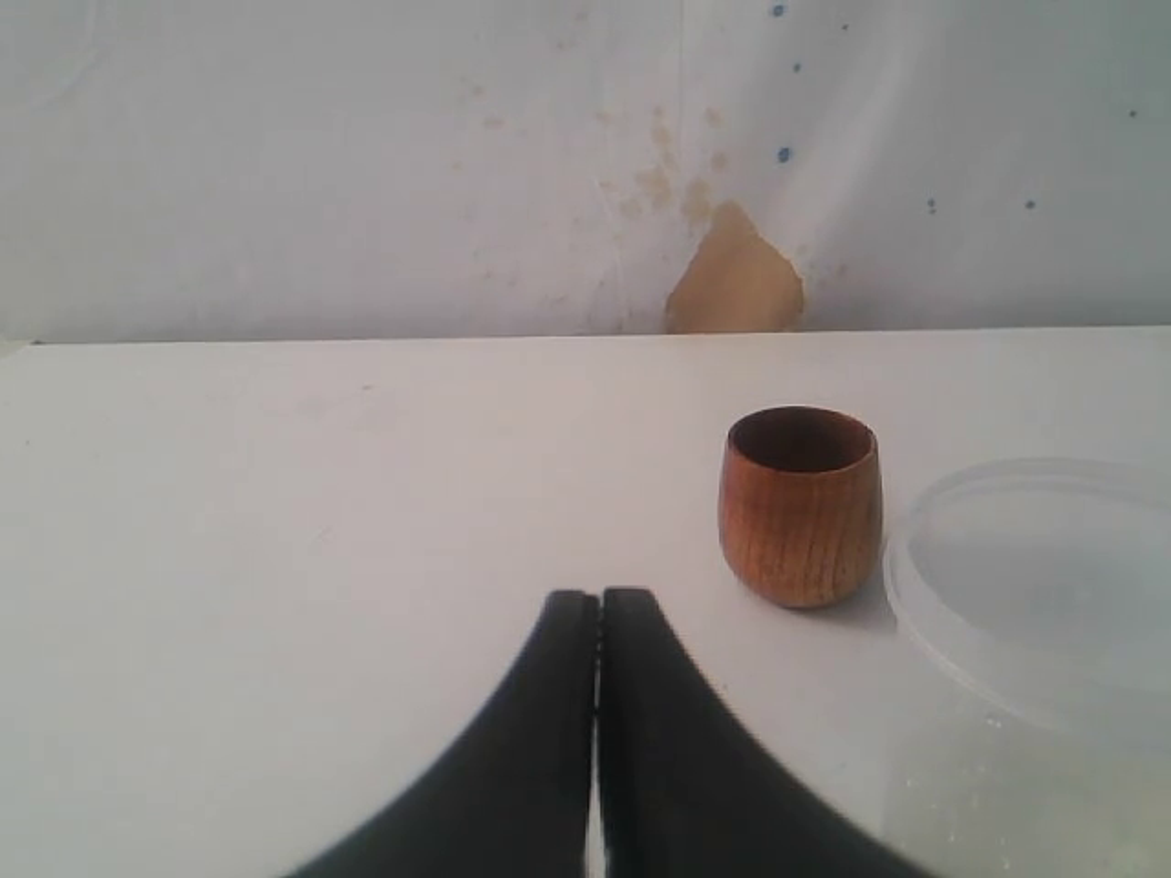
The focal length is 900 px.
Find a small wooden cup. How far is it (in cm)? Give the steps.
Position in the image: (802, 480)
Opposite edges: (800, 406), (800, 606)
Size in pixels = 606 - 406 = 200 px
True size ≈ 9.2 cm
Distance = focal length · true size / size in pixels = 900 · 9.2 / 200 = 41.4 cm
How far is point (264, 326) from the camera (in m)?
0.756
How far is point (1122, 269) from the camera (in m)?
0.669
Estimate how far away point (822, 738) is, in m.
0.359
